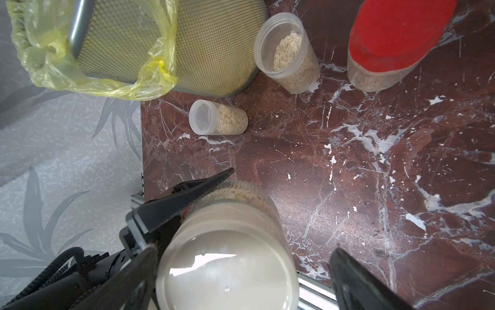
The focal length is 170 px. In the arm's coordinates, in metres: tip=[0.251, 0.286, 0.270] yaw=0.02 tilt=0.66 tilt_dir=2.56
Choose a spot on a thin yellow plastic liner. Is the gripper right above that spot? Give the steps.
Thin yellow plastic liner: pixel (42, 18)
Going straight down, the gripper lands at: (321, 172)
Offset right in the picture ≈ -0.135 m
Offset up in the picture ≈ 0.134 m
Picture right, in the arm's axes = (cos(yaw), sin(yaw)) = (cos(0.02), sin(0.02)) = (1.000, 0.020)
Picture up, in the arm's axes = (-sin(yaw), cos(yaw)) = (-0.020, 1.000)
Move = offset right · picture right + offset up · picture up = -0.135 · (1.000, 0.020) + 0.134 · (-0.020, 1.000) = (-0.138, 0.131) m
New position = tip + move = (0.251, 0.286) + (-0.138, 0.131) = (0.113, 0.417) m
Distance to move = √((-0.138)² + 0.131²) = 0.190 m
Lined up (within 0.02 m)? 0.190 ≥ 0.02, so no
